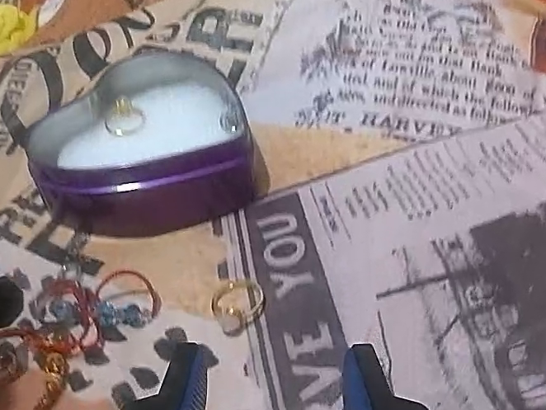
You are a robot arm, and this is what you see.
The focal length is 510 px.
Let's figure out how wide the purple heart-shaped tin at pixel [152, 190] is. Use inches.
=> Roughly 3.7 in.
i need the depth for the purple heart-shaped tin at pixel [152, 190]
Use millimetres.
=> 196 mm.
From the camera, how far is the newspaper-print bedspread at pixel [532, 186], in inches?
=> Estimated at 7.6 in.
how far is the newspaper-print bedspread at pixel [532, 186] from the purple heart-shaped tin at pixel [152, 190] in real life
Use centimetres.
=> About 15.6 cm, straight-line.
